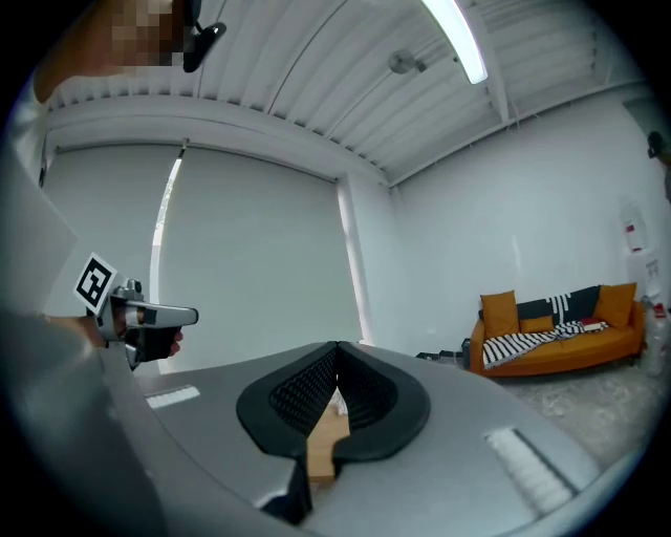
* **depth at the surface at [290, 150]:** 1.44 meters
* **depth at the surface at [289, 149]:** 1.43 meters
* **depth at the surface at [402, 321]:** 1.84 meters
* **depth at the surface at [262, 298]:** 1.16 meters
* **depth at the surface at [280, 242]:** 1.35 meters
